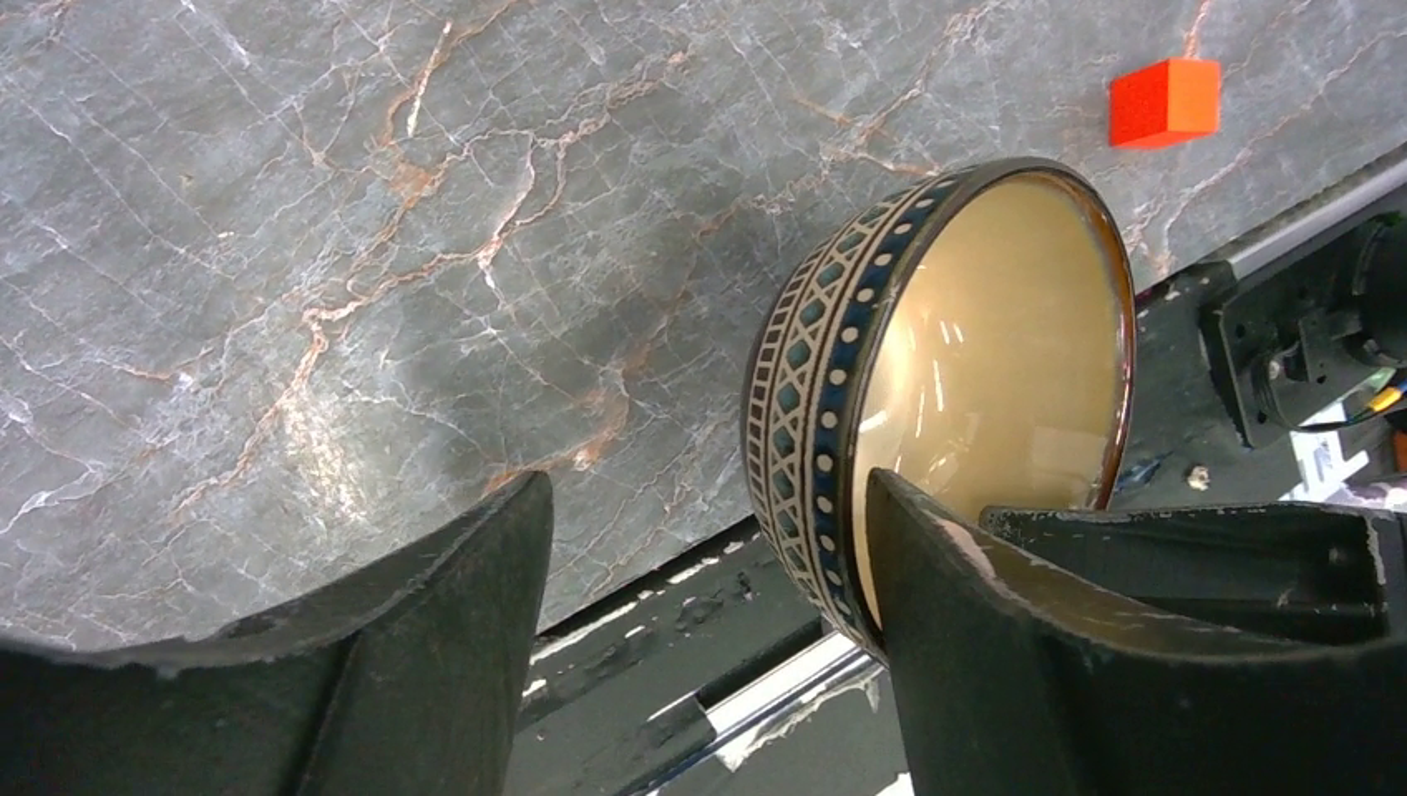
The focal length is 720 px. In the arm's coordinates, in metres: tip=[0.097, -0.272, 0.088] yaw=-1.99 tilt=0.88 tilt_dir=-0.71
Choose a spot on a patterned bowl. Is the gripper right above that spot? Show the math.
Patterned bowl: pixel (939, 365)
Spot straight below the gripper: (622, 448)
Offset right in the image ~ 0.070 m
Offset up in the image ~ 0.026 m
Image right, in the arm's axes = (cos(yaw), sin(yaw)) = (cos(-1.99), sin(-1.99)) = (-0.407, -0.913)
Image up, in the arm's axes = (-sin(yaw), cos(yaw)) = (0.913, -0.407)
Move = offset right * image right + offset up * image up = 0.070 * (-0.407, -0.913) + 0.026 * (0.913, -0.407) = (-0.005, -0.074) m
Target = tip + move = (0.097, -0.272) + (-0.005, -0.074) = (0.092, -0.346) m
Length of the move = sqrt((-0.005)**2 + (-0.074)**2) = 0.074 m
Lined up (within 0.02 m)? 0.074 >= 0.02, so no
